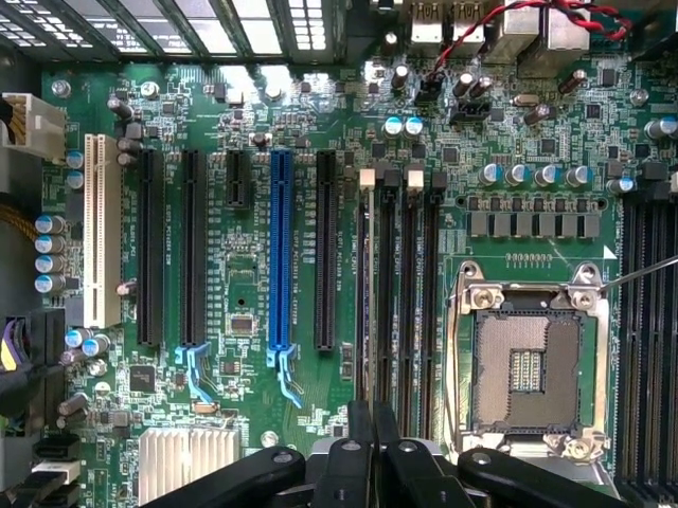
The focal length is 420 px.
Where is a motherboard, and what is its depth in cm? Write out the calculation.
Location: (279, 243)
Edges: (36, 287), (619, 274)
Size in pixels = √((619 − 36)² + (287 − 274)²) = 583 px
Actual size ≈ 27.1 cm
Distance = focal length × actual size ÷ size in pixels = 420 × 27.1 ÷ 583 = 19.5 cm
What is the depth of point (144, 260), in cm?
19.1
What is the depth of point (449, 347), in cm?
19.6
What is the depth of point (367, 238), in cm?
19.4
